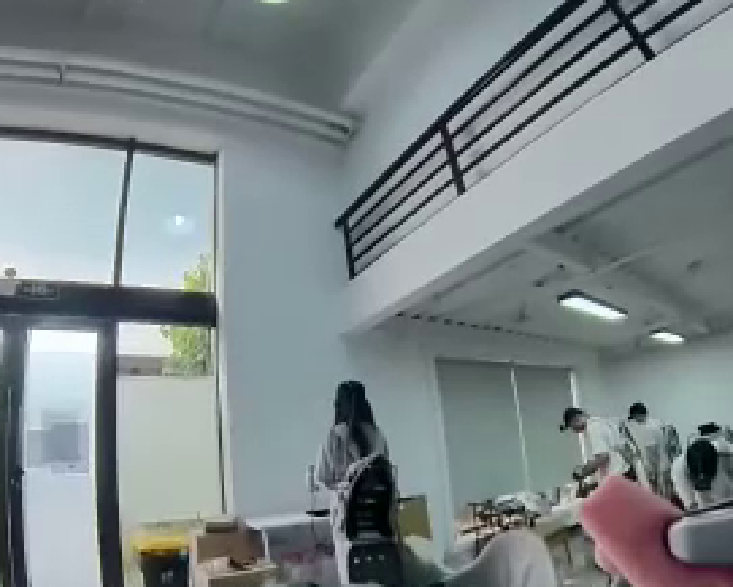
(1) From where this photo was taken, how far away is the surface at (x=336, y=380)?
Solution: It's about 11.9 ft away.
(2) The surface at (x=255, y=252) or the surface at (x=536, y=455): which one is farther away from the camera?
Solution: The surface at (x=536, y=455) is the more distant one.
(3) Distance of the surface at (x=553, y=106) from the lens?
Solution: 8.5 ft.
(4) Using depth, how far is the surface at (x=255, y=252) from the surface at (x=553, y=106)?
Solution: Estimated: 8.6 ft.
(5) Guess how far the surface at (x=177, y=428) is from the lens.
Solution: 9.7 ft.
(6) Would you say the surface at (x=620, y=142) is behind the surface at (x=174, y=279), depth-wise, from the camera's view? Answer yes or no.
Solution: No.
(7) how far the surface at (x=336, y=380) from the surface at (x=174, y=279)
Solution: roughly 5.7 ft
